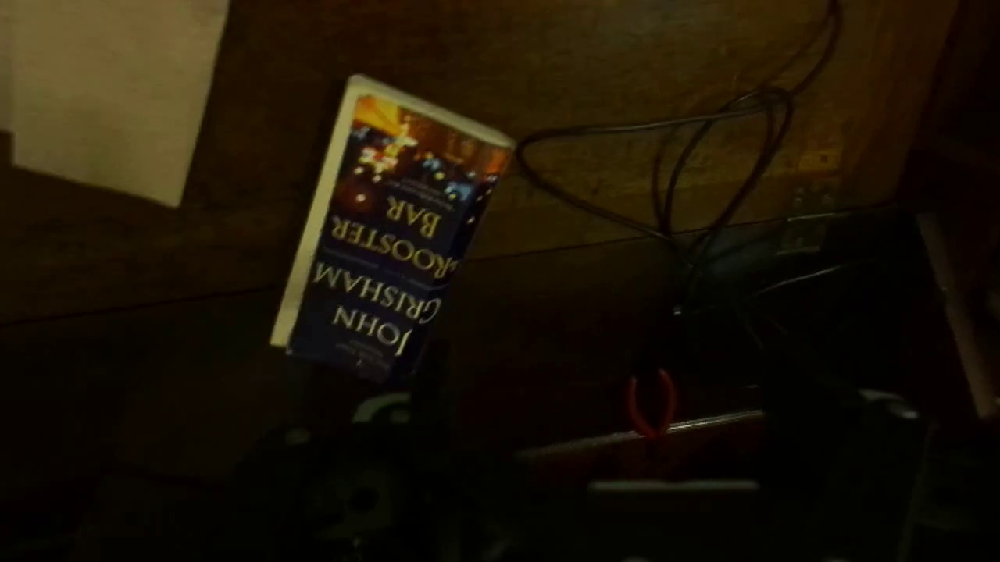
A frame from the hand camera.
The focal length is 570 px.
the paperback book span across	9.9 cm.
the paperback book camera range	36.3 cm.
